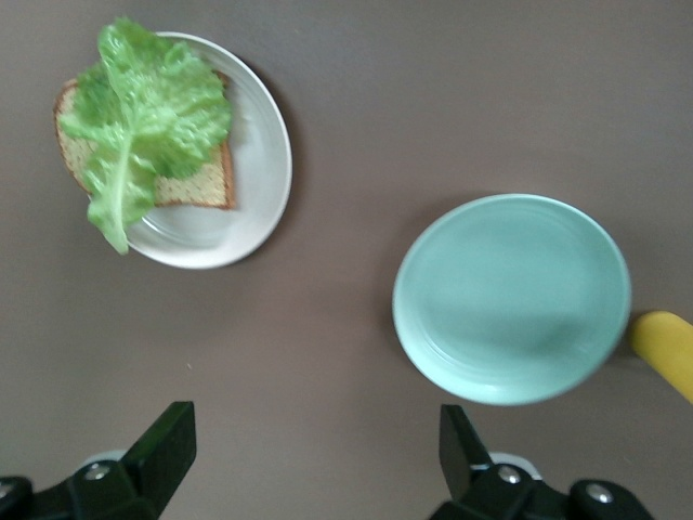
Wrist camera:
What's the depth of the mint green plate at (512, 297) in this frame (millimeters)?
Its depth is about 384 millimeters.
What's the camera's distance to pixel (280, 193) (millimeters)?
Roughly 363 millimeters.
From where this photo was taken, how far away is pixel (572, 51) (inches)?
12.7 inches, roughly.
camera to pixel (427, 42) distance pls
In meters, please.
Close to 0.333 meters.
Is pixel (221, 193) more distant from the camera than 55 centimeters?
No.
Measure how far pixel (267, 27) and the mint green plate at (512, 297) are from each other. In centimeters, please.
31.6 centimeters
